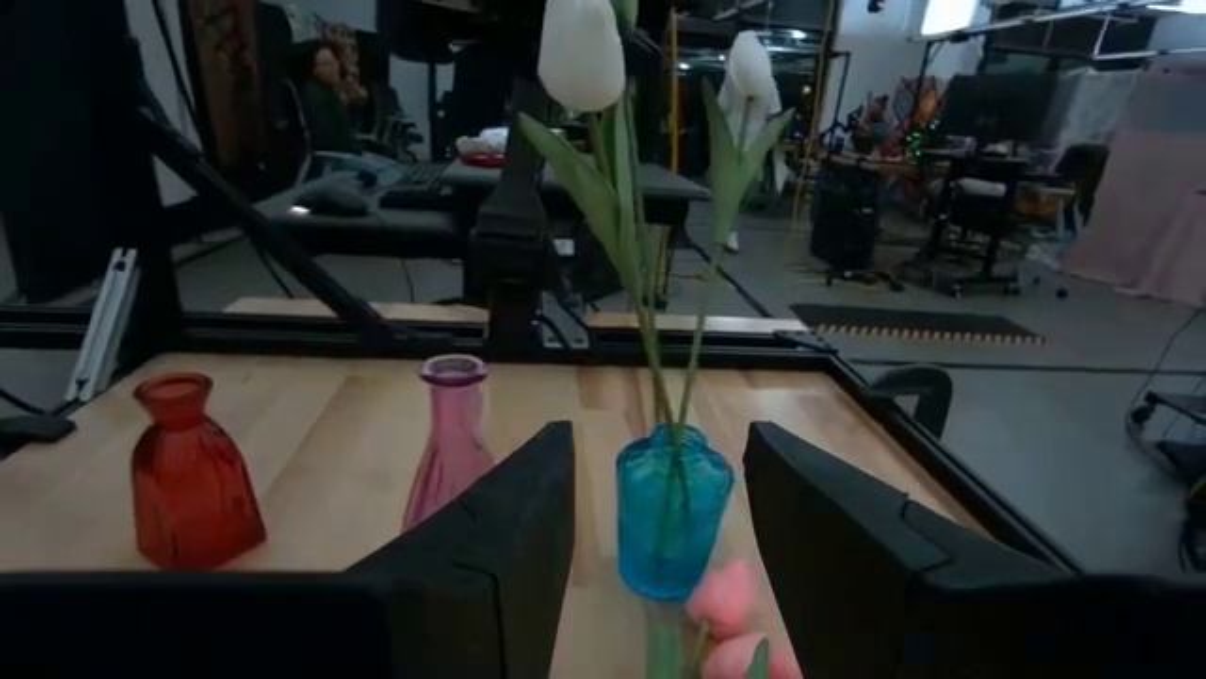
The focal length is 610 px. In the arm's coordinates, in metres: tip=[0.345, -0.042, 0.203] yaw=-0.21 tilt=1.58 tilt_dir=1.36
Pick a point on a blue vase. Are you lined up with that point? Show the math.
Blue vase: pixel (673, 510)
Where the gripper would land, going straight down: below the image
Gap right in the image ≈ 0.036 m
Gap up in the image ≈ 0.190 m
Image right, in the arm's axes = (cos(yaw), sin(yaw)) = (cos(-0.21), sin(-0.21)) = (0.978, -0.208)
Image up, in the arm's axes = (-sin(yaw), cos(yaw)) = (0.208, 0.978)
Move = gap right × image right + gap up × image up = 0.036 × (0.978, -0.208) + 0.190 × (0.208, 0.978) = (0.075, 0.178) m
Target = tip + move = (0.345, -0.042) + (0.075, 0.178) = (0.420, 0.136) m
Distance to move = √(0.075² + 0.178²) = 0.193 m
Lined up (within 0.02 m)? 0.193 ≥ 0.02, so no
